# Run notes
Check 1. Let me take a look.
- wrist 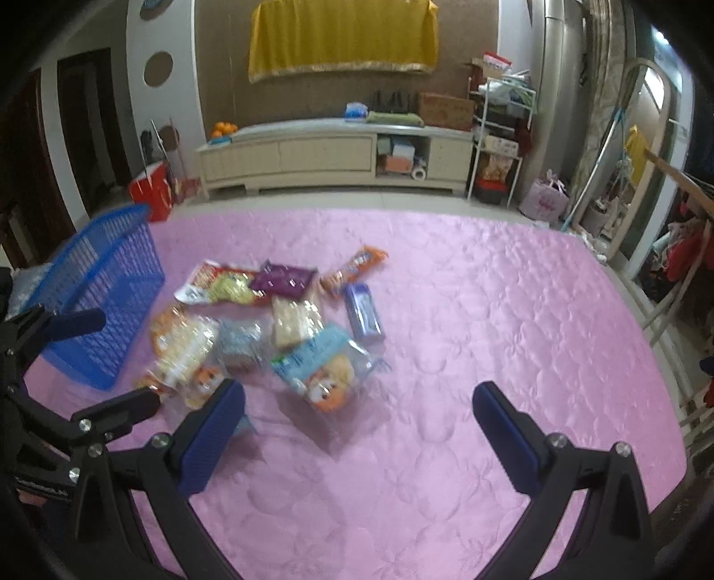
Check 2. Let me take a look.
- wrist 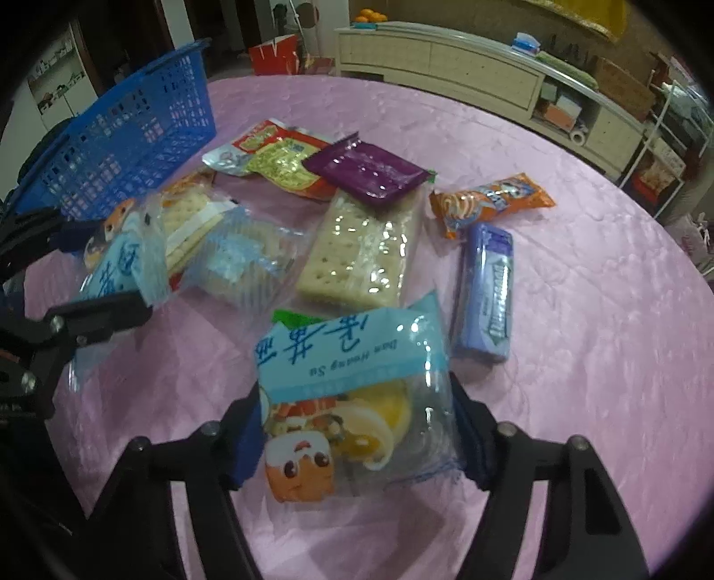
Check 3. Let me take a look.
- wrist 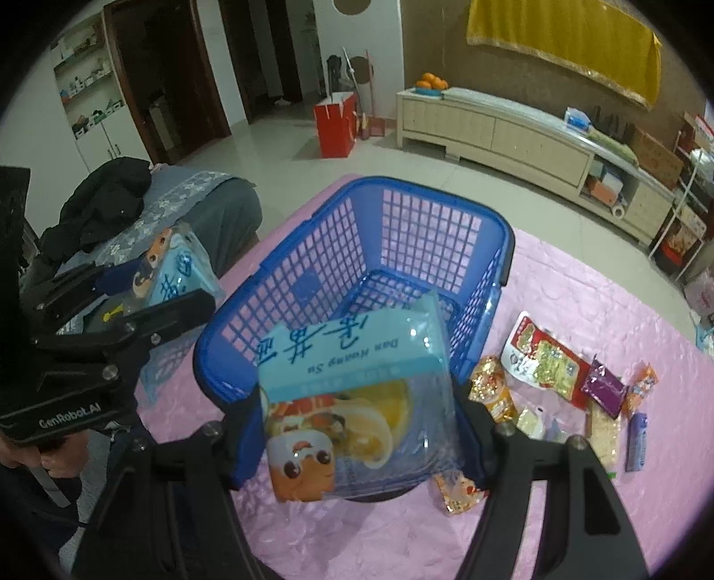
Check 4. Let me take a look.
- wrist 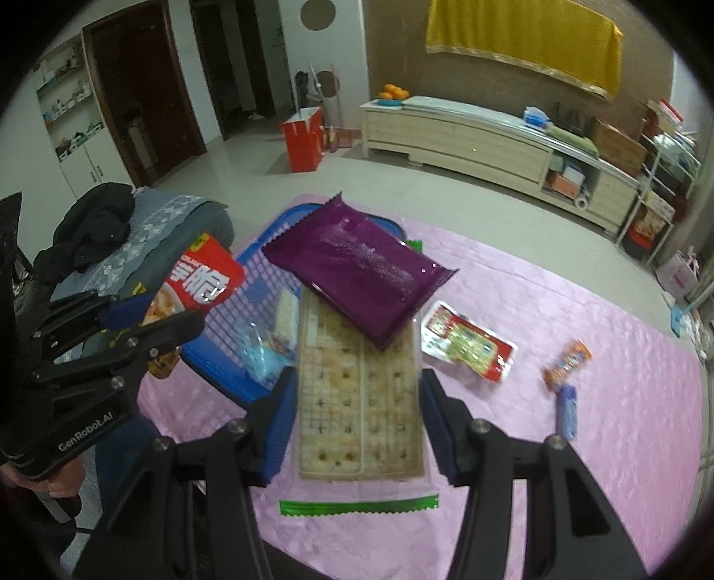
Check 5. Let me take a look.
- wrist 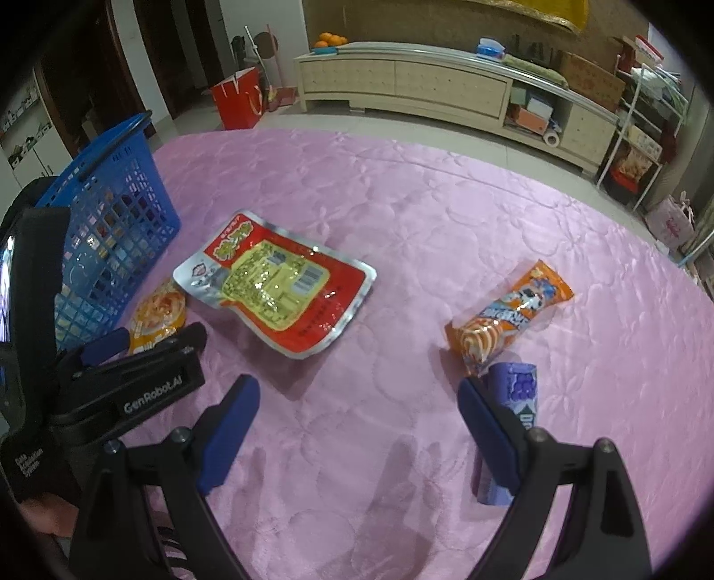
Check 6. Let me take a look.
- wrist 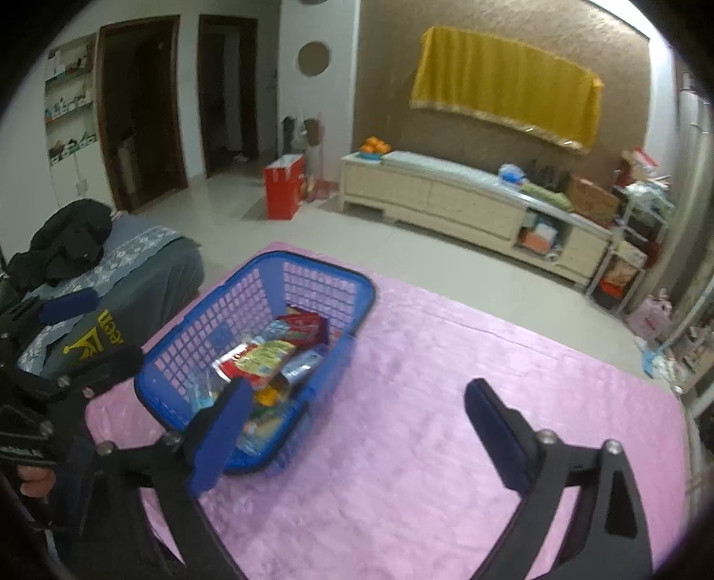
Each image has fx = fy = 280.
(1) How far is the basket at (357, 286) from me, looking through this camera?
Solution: Around 0.33 metres.
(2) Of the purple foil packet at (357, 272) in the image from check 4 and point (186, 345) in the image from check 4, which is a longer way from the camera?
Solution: Point (186, 345) in the image from check 4.
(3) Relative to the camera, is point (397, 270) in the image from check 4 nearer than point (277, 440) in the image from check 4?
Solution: No.
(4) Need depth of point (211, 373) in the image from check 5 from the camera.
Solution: Around 0.16 metres.
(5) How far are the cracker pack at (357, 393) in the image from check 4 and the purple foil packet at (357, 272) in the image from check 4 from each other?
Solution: Around 0.05 metres.
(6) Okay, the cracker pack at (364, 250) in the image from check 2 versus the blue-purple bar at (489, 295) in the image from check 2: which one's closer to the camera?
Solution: The blue-purple bar.
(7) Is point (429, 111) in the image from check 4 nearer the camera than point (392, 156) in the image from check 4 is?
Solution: Yes.
